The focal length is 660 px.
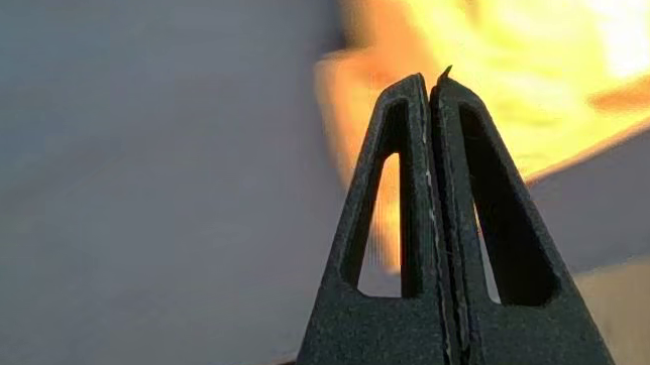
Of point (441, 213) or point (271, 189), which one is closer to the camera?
point (441, 213)

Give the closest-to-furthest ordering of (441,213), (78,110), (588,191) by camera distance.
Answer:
(441,213)
(78,110)
(588,191)

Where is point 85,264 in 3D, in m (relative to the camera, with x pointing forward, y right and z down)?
(0.286, -0.101, 0.034)

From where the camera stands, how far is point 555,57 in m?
0.33

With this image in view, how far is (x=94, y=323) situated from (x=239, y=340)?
0.220 ft

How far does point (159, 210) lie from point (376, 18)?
13.2cm

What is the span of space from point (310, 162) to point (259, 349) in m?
0.09

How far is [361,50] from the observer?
31.8cm

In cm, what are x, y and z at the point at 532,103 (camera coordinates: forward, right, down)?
(32.4, 10.5, -4.0)

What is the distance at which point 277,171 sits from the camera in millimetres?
317

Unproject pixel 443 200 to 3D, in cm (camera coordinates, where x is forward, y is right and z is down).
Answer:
(9.8, 1.8, 0.3)

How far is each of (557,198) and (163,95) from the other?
24.3 centimetres

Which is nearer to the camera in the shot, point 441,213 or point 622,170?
point 441,213

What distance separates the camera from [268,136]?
31.4cm

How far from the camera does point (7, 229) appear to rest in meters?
0.27

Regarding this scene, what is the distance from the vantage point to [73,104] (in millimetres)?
279

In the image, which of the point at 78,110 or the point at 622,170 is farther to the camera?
the point at 622,170

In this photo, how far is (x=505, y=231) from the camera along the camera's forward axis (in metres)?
0.10

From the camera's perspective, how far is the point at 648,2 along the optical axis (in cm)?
34.8

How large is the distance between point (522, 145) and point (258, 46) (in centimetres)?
14.4

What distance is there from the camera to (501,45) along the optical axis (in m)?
0.31

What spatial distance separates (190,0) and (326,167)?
0.338 ft

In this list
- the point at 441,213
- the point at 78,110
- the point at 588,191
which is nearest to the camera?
the point at 441,213
